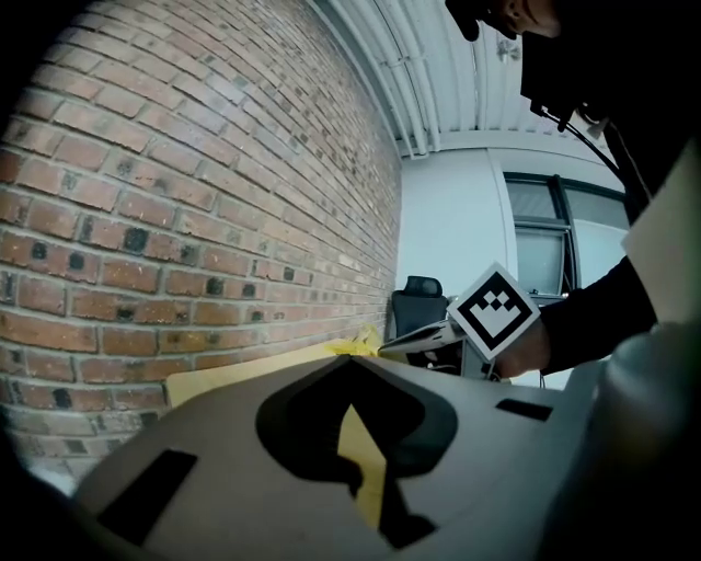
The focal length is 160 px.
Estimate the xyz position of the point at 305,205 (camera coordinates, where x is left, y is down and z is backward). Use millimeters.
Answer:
(139, -236, -514)

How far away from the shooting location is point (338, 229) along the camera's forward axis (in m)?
0.699

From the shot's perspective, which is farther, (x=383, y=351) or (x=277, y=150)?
(x=277, y=150)

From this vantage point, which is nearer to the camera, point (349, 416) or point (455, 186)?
point (349, 416)

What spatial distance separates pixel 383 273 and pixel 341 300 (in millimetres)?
614

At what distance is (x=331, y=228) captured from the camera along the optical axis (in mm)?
648

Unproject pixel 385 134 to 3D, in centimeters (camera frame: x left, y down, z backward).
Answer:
(-34.3, -129.5, -120.9)

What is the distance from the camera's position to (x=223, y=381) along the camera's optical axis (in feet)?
0.829

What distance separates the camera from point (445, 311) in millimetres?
1295

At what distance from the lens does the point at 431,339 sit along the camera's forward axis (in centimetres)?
17.3

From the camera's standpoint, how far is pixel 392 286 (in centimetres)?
151.6

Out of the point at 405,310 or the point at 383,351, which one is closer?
the point at 383,351

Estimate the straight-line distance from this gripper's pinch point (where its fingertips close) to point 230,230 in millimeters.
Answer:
377

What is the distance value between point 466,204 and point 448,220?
0.876 feet

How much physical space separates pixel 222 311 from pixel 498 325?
0.460m

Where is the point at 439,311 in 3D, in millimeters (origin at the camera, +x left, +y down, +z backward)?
(-793, 302, -1296)

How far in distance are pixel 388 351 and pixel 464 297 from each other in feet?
0.385

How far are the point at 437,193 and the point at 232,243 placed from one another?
1905 millimetres

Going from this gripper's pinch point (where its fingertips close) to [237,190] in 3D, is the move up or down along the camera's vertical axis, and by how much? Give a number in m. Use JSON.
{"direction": "up", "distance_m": 0.255}

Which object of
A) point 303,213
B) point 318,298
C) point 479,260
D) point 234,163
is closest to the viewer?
point 234,163

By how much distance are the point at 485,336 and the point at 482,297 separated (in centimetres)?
3.5

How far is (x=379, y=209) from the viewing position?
1115 mm

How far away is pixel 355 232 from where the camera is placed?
0.824 m

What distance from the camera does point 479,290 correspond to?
12.5 centimetres

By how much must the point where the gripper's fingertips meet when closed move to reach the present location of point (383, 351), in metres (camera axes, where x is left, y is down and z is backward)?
(-0.041, 0.047, -0.098)

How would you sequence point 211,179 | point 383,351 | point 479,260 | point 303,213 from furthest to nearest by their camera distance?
point 479,260 → point 303,213 → point 211,179 → point 383,351

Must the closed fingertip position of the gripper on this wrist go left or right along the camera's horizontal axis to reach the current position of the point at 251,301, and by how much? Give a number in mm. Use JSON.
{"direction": "left", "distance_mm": 249}
